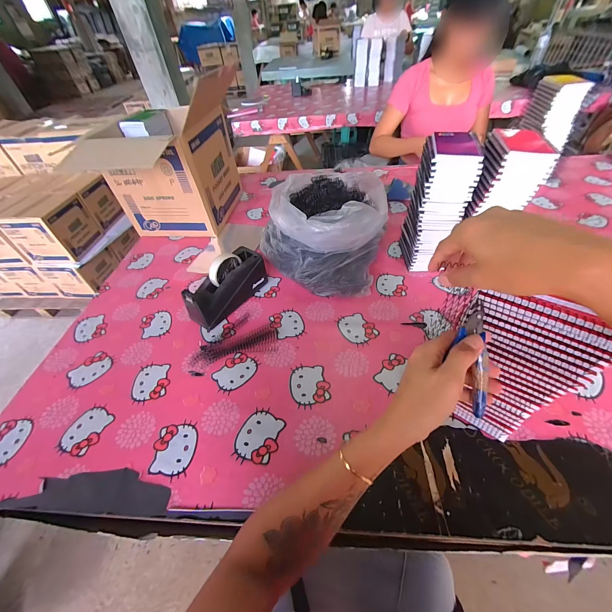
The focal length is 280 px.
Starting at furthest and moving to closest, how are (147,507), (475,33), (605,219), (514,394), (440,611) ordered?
(475,33) > (605,219) > (440,611) > (147,507) > (514,394)

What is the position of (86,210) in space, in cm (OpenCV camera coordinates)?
(-160.6, -69.8, 201.5)

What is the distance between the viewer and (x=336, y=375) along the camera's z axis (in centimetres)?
54.5

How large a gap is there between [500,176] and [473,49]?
2.953 feet

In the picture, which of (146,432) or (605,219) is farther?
(605,219)

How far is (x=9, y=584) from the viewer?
103.9 cm

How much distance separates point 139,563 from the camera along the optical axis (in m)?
1.059

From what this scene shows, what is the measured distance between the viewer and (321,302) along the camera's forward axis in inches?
26.94

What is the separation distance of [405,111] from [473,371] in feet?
4.201

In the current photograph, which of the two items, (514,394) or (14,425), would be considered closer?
(514,394)

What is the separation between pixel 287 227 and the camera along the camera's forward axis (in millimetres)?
632

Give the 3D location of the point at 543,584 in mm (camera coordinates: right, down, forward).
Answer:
(819, 961, 952)

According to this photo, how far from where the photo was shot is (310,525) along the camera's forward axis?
282mm

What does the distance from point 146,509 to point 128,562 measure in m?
1.036

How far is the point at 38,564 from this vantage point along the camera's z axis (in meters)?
1.084

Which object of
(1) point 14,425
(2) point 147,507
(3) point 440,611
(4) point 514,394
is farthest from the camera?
(1) point 14,425

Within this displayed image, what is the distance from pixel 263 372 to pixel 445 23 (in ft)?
4.546

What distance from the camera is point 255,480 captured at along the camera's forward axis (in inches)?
16.99

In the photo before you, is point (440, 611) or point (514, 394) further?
point (440, 611)

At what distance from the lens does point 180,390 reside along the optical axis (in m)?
0.551

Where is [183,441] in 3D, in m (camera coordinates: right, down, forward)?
(-0.214, 0.236, 0.481)

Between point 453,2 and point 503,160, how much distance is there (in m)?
0.908

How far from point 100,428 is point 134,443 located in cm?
8.4
